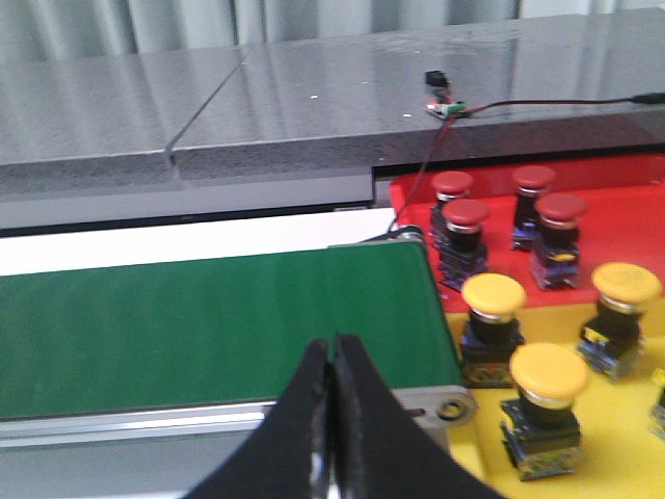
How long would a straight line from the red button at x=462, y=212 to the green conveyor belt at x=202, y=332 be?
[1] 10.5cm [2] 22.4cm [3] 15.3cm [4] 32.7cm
[2]
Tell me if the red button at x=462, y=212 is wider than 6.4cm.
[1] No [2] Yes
[1]
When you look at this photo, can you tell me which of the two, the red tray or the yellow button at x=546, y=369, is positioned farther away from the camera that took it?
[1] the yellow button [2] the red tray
[2]
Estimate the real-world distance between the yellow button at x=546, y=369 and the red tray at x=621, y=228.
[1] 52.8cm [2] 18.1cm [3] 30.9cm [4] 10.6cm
[3]
